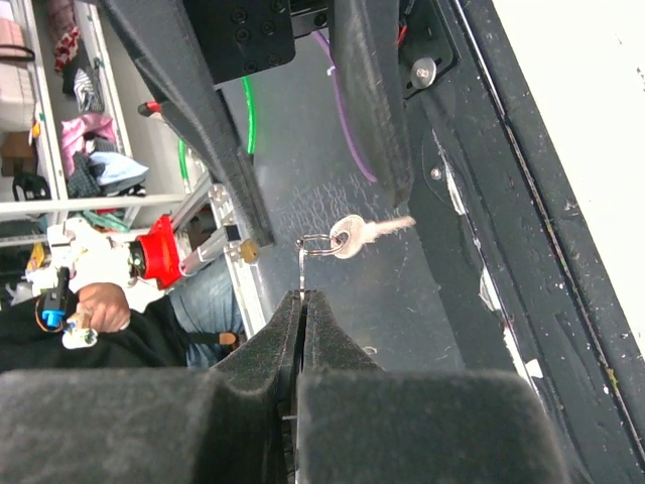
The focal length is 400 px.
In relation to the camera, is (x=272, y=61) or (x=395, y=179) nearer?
(x=395, y=179)

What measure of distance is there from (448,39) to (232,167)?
0.34 m

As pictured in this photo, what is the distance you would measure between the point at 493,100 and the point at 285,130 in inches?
12.47

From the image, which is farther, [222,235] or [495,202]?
[222,235]

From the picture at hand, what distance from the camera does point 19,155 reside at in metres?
1.89

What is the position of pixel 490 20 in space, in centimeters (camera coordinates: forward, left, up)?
(34.5, -14.6, 19.8)

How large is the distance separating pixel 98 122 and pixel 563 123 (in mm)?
2158

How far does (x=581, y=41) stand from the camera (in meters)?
0.29

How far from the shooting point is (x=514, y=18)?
1.071 ft

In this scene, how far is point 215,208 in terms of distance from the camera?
2.655ft

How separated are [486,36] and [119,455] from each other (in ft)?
1.35

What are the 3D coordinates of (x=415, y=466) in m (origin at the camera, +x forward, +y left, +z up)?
(0.029, -0.007, -0.016)

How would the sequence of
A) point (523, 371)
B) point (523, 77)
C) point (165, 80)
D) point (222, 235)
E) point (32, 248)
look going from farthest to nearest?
point (32, 248) > point (222, 235) > point (523, 371) > point (523, 77) > point (165, 80)

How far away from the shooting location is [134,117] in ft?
7.09

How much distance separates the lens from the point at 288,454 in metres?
0.07

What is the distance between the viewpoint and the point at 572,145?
1.010ft

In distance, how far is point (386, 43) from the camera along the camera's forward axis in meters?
0.11
